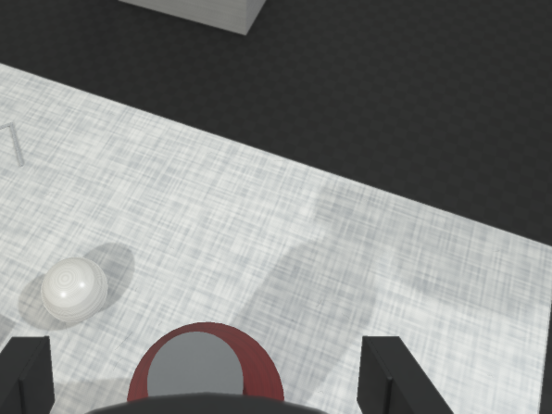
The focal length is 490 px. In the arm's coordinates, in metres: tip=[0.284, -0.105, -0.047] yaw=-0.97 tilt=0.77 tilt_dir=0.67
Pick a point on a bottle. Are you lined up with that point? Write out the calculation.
Bottle: pixel (206, 364)
Where the gripper would land if lowered straight down: (210, 380)
Offset right in the picture ≈ -0.001 m
Offset up in the picture ≈ 0.006 m
Picture right, in the arm's axes = (cos(yaw), sin(yaw)) = (cos(-0.97), sin(-0.97)) = (0.565, -0.825)
Picture up, in the arm's axes = (-sin(yaw), cos(yaw)) = (0.825, 0.565)
Move = offset right × picture right + offset up × picture up = -0.001 × (0.565, -0.825) + 0.006 × (0.825, 0.565) = (0.004, 0.004) m
Target = tip + move = (0.284, -0.105) + (0.004, 0.004) = (0.288, -0.101) m
Length of the move = √(0.004² + 0.004²) = 0.006 m
Lined up (within 0.02 m)? 0.006 < 0.02, so yes
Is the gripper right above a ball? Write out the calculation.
Ball: pixel (74, 289)
Where the gripper would land if lowered straight down: (210, 380)
Offset right in the picture ≈ -0.092 m
Offset up in the picture ≈ 0.075 m
Picture right, in the arm's axes = (cos(yaw), sin(yaw)) = (cos(-0.97), sin(-0.97)) = (0.565, -0.825)
Picture up, in the arm's axes = (-sin(yaw), cos(yaw)) = (0.825, 0.565)
Move = offset right × picture right + offset up × picture up = -0.092 × (0.565, -0.825) + 0.075 × (0.825, 0.565) = (0.010, 0.118) m
Target = tip + move = (0.284, -0.105) + (0.010, 0.118) = (0.294, 0.013) m
Length of the move = √(0.010² + 0.118²) = 0.118 m
Lined up (within 0.02 m)? 0.118 ≥ 0.02, so no
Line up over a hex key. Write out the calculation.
Hex key: pixel (14, 139)
Where the gripper would land if lowered straight down: (210, 380)
Offset right in the picture ≈ -0.176 m
Offset up in the picture ≈ 0.220 m
Picture right, in the arm's axes = (cos(yaw), sin(yaw)) = (cos(-0.97), sin(-0.97)) = (0.565, -0.825)
Picture up, in the arm's axes = (-sin(yaw), cos(yaw)) = (0.825, 0.565)
Move = offset right × picture right + offset up × picture up = -0.176 × (0.565, -0.825) + 0.220 × (0.825, 0.565) = (0.082, 0.269) m
Target = tip + move = (0.284, -0.105) + (0.082, 0.269) = (0.366, 0.164) m
Length of the move = √(0.082² + 0.269²) = 0.281 m
Lined up before moving (within 0.02 m)? 0.281 ≥ 0.02, so no
